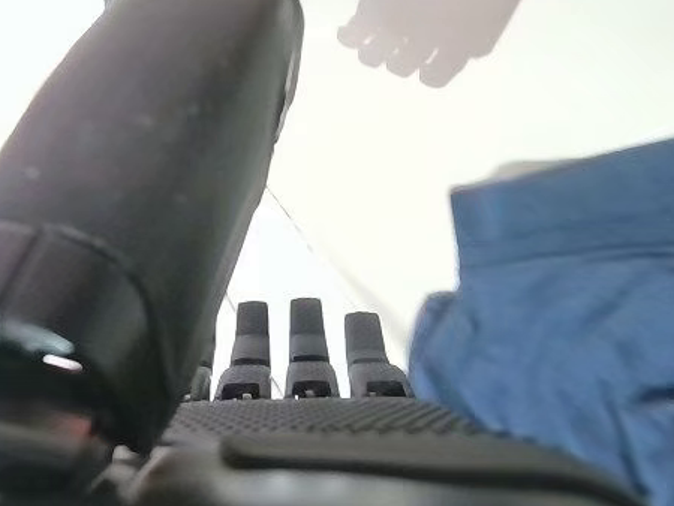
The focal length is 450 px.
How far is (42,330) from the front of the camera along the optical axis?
0.04 metres

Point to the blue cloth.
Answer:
(599,322)

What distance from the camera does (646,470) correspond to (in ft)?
1.00

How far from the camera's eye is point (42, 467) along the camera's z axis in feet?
0.12

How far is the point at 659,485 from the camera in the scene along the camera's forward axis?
29.9 centimetres

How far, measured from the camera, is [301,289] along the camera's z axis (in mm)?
629

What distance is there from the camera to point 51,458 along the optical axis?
3.8 centimetres
